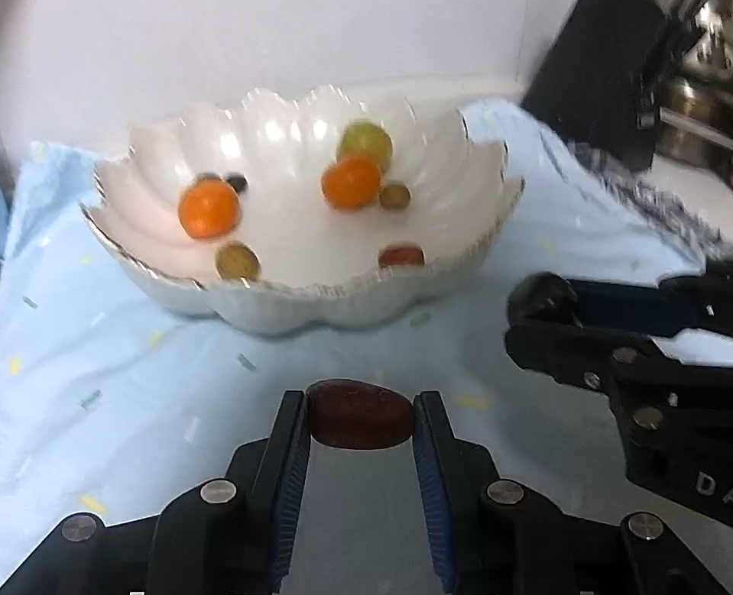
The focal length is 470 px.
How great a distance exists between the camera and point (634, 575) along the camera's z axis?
0.182ft

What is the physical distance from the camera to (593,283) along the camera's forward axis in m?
0.16

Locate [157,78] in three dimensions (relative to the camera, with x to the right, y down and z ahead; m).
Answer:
(-0.180, -0.188, 0.344)

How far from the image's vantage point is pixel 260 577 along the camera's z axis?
2.51 inches

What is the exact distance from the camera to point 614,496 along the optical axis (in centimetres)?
18.9

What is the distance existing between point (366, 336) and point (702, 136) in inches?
21.18

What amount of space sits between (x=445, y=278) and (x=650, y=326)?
11.3cm

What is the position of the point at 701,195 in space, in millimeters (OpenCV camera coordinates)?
(411, -122, 459)

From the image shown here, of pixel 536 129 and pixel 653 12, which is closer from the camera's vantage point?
pixel 653 12

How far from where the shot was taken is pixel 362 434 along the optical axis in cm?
11.9

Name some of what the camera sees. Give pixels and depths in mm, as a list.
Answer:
- pale blue cloth [99, 377]: 227 mm
- scalloped white bowl [153, 148]: 329 mm
- dark red oblong fruit [361, 413]: 119 mm

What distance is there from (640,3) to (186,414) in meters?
0.52

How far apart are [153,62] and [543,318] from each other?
1.196 feet

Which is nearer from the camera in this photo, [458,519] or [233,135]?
[458,519]

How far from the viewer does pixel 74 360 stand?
23.5cm

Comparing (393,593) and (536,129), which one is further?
(536,129)

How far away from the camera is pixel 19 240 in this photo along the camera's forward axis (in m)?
0.30

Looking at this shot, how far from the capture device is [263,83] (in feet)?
1.31
